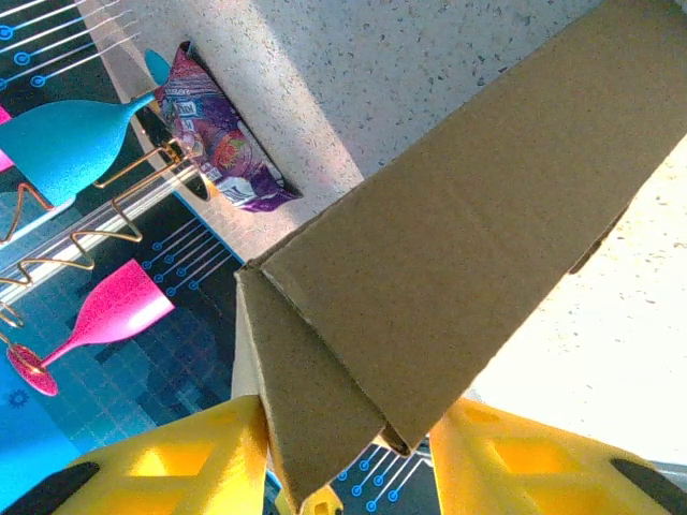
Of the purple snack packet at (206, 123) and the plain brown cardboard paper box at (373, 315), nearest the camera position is the plain brown cardboard paper box.
